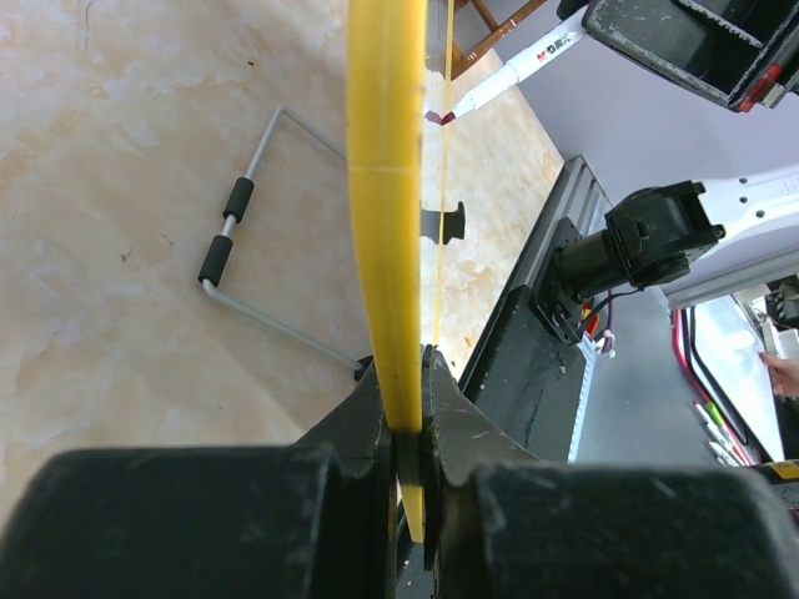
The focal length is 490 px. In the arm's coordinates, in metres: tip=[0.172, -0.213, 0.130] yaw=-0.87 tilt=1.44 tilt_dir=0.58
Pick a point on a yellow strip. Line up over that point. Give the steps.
Yellow strip: at (387, 28)
Where the gripper would land: (237, 435)
Error right in the image ≈ -0.075 m, ignoring height (the point only appears right of the landing spot because of the viewpoint)
Error up in the image ≈ -0.009 m, ignoring height (the point only appears above the landing spot because of the viewpoint)
Image right, in the arm's axes = (cos(yaw), sin(yaw)) = (cos(-0.87), sin(-0.87)) = (0.645, -0.764)
Image up, in the arm's axes = (-sin(yaw), cos(yaw)) = (0.764, 0.645)
Move = error right × image right + error up × image up = -0.075 × (0.645, -0.764) + (-0.009) × (0.764, 0.645) = (-0.055, 0.051) m
Target = tip + move = (0.172, -0.213) + (-0.055, 0.051) = (0.117, -0.162) m
Distance to move = √((-0.055)² + 0.051²) = 0.075 m
Lined up before moving (within 0.02 m)? 0.075 ≥ 0.02, so no
